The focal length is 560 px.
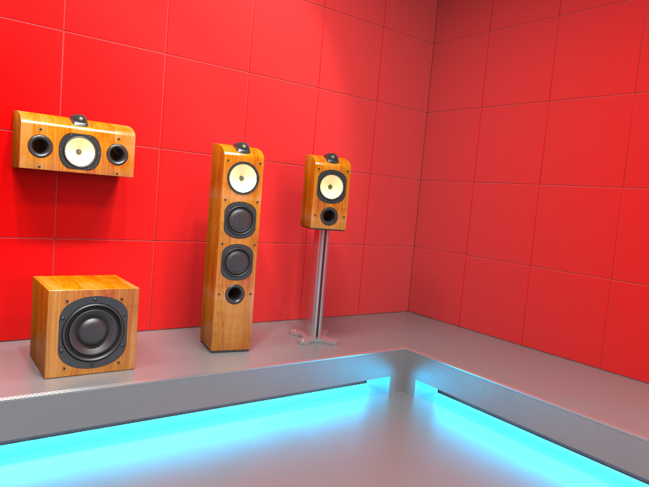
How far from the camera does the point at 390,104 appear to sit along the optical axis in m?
3.96

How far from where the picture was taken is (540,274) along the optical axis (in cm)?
340

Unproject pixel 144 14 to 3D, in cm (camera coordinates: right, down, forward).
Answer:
(-93, -118, 290)

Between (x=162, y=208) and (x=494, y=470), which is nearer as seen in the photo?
(x=494, y=470)

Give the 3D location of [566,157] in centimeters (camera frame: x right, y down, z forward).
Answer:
(141, -50, 328)

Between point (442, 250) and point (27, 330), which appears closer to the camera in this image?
point (27, 330)

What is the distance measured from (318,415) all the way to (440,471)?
0.69 m

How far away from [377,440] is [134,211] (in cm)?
170

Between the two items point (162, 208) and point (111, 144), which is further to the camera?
point (162, 208)

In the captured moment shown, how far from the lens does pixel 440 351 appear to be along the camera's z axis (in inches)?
126

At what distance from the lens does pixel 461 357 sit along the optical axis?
10.1 feet

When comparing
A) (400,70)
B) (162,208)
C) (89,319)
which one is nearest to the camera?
(89,319)

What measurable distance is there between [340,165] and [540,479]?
177cm

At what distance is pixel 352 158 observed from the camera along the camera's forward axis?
381 centimetres

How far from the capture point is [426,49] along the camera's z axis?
410cm

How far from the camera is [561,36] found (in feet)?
10.9

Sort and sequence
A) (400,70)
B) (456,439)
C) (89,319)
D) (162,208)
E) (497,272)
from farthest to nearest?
(400,70) > (497,272) > (162,208) > (456,439) > (89,319)

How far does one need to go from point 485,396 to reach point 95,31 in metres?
2.62

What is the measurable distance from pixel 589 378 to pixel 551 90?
5.51ft

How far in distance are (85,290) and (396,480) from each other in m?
1.45

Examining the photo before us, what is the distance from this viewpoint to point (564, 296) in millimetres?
3277

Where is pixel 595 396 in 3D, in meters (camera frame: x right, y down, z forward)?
(1.26, 0.71, 2.61)

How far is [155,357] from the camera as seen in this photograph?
8.65 ft
